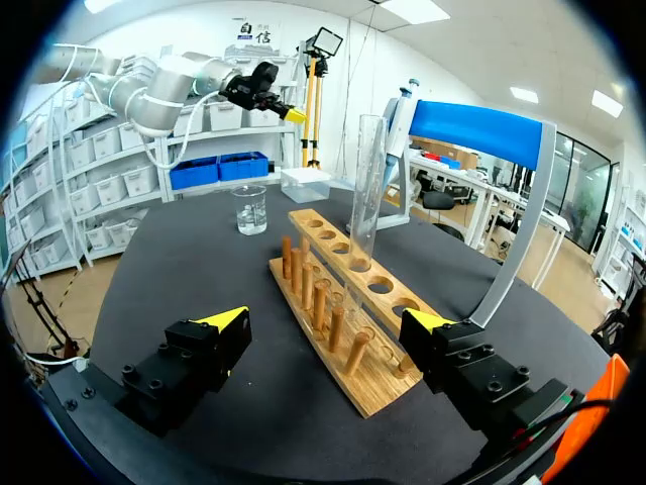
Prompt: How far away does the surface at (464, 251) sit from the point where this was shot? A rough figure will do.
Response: 38 centimetres from the camera.

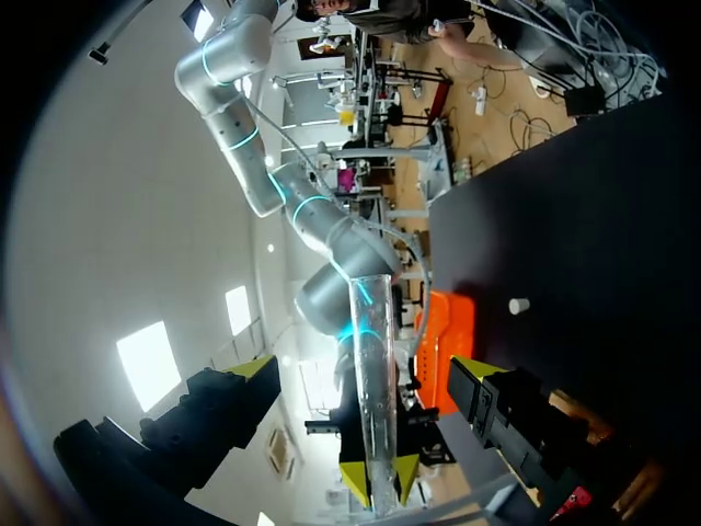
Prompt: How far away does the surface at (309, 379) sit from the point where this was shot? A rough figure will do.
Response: 535 centimetres from the camera.

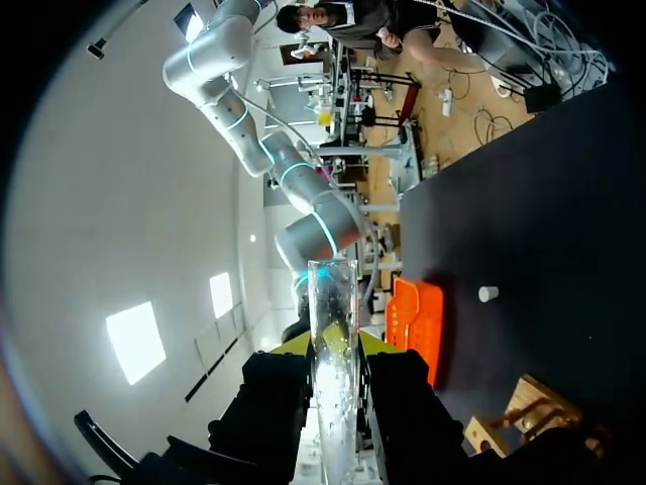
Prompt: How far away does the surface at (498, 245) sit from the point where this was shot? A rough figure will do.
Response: 24 centimetres from the camera.

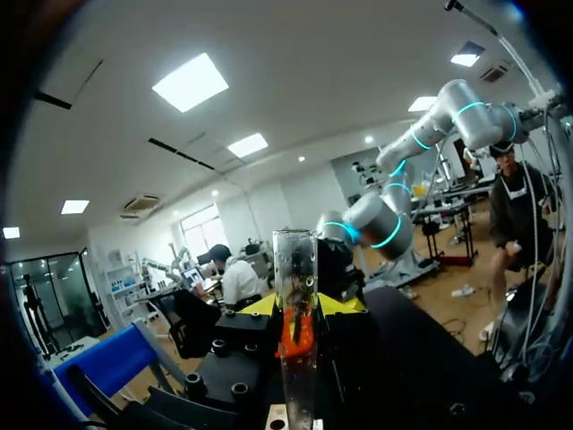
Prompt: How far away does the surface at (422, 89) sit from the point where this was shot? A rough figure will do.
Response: 220 centimetres from the camera.

